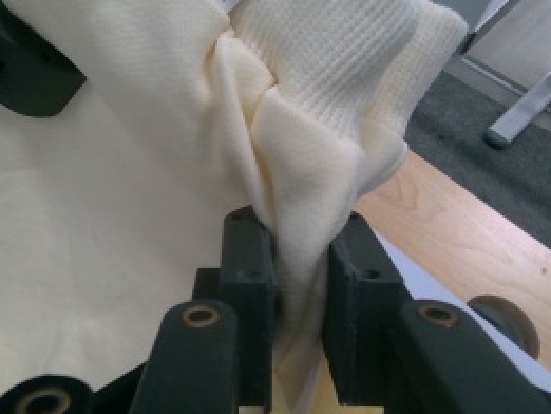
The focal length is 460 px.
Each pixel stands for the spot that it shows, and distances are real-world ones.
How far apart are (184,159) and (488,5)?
1.503 metres

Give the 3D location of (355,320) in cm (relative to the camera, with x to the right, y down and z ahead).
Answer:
(1.3, 1.9, 7.8)

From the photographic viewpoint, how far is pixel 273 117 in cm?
8.4

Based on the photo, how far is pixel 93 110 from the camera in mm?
113

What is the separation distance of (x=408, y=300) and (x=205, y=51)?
5.7 cm

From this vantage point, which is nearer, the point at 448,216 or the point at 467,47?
the point at 448,216

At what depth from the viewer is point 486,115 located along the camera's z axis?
1283 millimetres

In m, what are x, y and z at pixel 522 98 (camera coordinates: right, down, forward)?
(0.675, -0.298, 1.303)

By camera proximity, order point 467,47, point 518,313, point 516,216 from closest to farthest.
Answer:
point 518,313 → point 516,216 → point 467,47

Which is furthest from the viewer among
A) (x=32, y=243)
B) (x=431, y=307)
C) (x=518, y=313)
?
(x=518, y=313)

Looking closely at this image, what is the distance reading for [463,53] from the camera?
1410 mm

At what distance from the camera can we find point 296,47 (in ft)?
0.274

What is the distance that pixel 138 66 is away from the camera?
85 millimetres

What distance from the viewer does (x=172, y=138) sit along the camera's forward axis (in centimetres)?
9.3

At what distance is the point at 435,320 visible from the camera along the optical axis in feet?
0.232

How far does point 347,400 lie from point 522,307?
265 millimetres

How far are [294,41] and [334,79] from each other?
0.033ft

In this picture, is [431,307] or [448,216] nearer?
[431,307]

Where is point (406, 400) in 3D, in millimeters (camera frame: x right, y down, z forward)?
(20, 30, 71)

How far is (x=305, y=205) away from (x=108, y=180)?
6.7 centimetres

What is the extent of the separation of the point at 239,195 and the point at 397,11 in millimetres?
46

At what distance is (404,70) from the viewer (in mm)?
92

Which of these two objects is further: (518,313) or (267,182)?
(518,313)
